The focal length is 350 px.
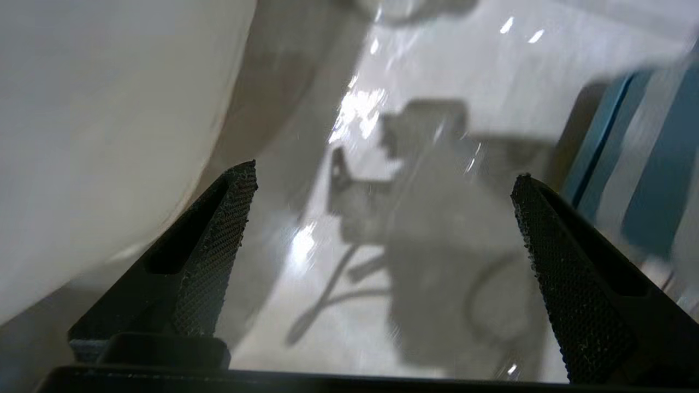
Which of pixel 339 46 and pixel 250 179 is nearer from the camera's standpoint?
pixel 250 179

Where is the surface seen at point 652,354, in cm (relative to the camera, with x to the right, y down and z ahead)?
(5.4, 2.8, 6.2)

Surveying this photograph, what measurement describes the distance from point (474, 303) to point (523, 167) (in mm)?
121

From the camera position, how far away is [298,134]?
0.916ft

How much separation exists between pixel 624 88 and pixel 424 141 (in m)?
0.126

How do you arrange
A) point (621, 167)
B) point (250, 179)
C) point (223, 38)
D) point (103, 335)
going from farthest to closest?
point (223, 38)
point (621, 167)
point (250, 179)
point (103, 335)

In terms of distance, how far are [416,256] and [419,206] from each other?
0.043 meters

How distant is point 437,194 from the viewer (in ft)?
0.928

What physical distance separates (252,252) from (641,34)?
1.112ft

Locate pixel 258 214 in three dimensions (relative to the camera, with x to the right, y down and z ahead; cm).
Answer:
(-7.8, 1.5, 29.6)

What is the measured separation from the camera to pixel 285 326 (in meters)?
0.316

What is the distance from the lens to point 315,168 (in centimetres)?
28.4

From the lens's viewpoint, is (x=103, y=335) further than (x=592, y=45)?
No

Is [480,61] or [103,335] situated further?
[480,61]

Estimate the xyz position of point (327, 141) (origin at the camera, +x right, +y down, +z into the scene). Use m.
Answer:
(-0.018, -0.043, 0.279)

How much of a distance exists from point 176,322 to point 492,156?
25.7 centimetres

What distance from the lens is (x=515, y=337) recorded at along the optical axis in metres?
0.306

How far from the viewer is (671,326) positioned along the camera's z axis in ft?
0.221

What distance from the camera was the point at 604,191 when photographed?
0.191 meters

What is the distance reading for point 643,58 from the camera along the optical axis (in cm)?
25.1

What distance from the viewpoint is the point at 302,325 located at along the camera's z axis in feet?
1.031

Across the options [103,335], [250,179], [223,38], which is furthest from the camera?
[223,38]

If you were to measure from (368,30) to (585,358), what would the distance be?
0.803ft
